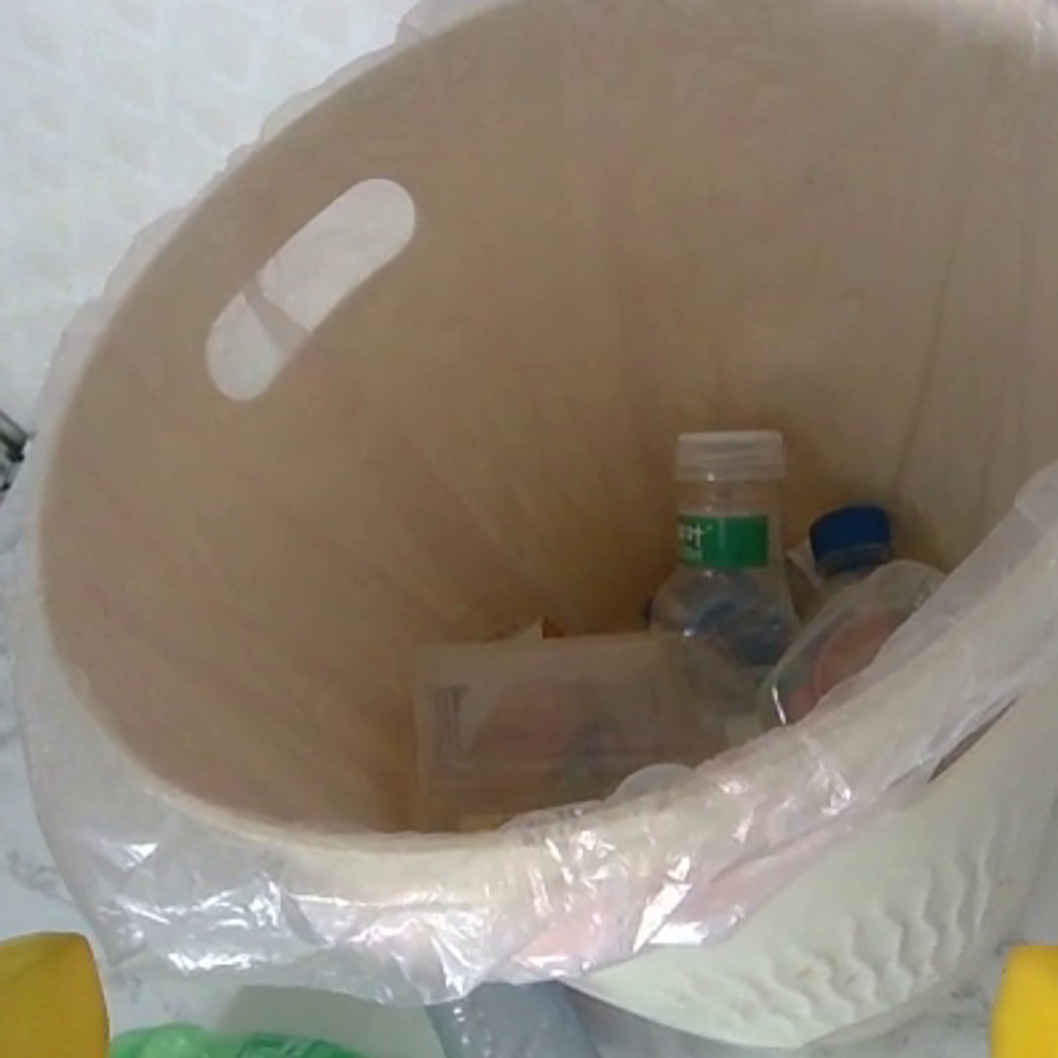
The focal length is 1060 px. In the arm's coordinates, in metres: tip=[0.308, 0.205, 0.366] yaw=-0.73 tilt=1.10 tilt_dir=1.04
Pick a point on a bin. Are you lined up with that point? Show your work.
Bin: pixel (866, 201)
Spot straight below the gripper: below the picture
Gap right in the picture ≈ 0.057 m
Gap up in the picture ≈ 0.257 m
Picture right, in the arm's axes = (cos(yaw), sin(yaw)) = (cos(-0.73), sin(-0.73)) = (0.745, -0.667)
Picture up, in the arm's axes = (-sin(yaw), cos(yaw)) = (0.667, 0.745)
Move = gap right * picture right + gap up * picture up = 0.057 * (0.745, -0.667) + 0.257 * (0.667, 0.745) = (0.214, 0.153) m
Goal = tip + move = (0.308, 0.205) + (0.214, 0.153) = (0.522, 0.358) m
Length of the move = sqrt(0.214^2 + 0.153^2) = 0.263 m
Lined up (within 0.02 m)? 0.263 >= 0.02, so no
